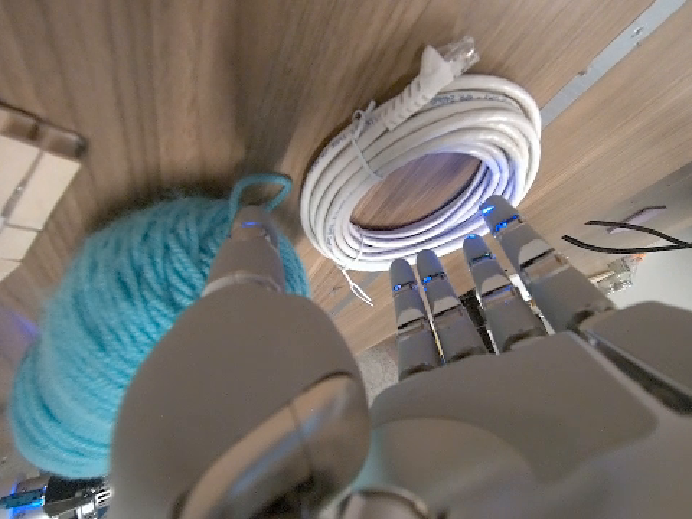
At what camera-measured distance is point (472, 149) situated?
0.16m

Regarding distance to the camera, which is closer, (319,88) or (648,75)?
(319,88)

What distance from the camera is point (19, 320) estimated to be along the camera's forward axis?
0.24 meters

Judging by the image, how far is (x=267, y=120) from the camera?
0.15 m

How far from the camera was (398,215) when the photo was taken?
24.4 centimetres

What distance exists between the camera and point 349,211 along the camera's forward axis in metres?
0.18

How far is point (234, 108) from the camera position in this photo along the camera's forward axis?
13.8 cm

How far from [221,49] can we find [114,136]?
0.182 ft

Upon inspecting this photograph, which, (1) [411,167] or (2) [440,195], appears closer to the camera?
(1) [411,167]

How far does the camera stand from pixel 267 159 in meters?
0.17

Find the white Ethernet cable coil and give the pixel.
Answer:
(418, 165)

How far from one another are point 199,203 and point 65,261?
106 mm

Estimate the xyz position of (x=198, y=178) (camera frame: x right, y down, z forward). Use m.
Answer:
(-0.070, -0.036, 0.167)

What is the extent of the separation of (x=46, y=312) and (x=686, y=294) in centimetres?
228.8

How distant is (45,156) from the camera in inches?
4.91

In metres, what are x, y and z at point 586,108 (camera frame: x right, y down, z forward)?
(0.151, -0.087, 0.187)

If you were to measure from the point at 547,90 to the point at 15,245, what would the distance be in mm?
264

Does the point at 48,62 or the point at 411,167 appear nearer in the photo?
the point at 48,62
